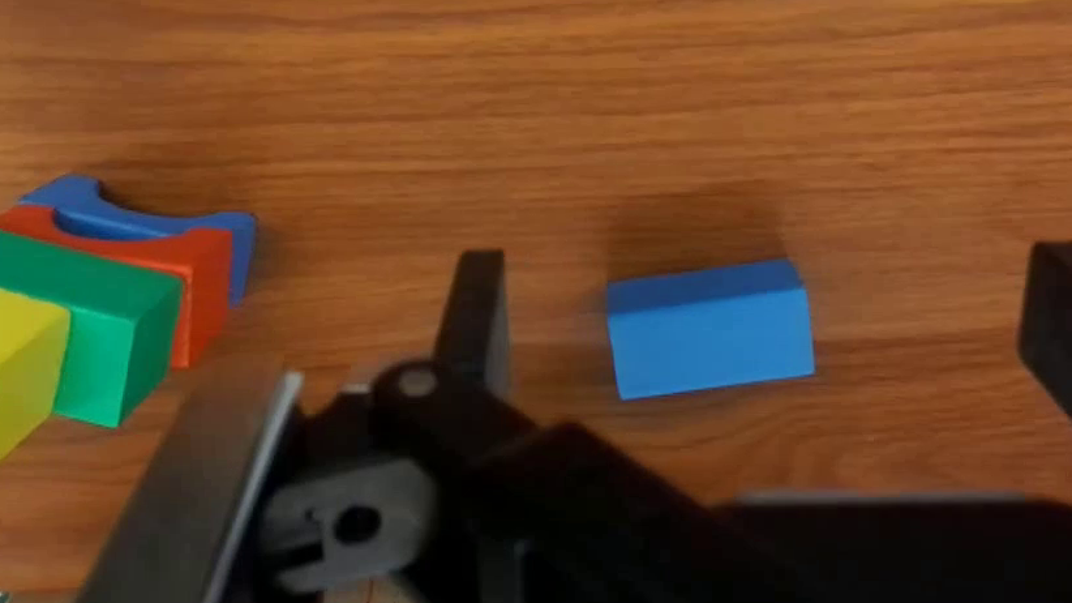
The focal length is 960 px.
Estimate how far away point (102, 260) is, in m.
0.241
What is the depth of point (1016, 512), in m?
0.091
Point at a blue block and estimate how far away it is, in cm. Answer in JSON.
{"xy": [708, 328], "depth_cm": 28.4}
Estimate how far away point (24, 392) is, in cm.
20.9
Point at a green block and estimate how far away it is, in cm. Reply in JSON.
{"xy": [118, 299], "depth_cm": 22.6}
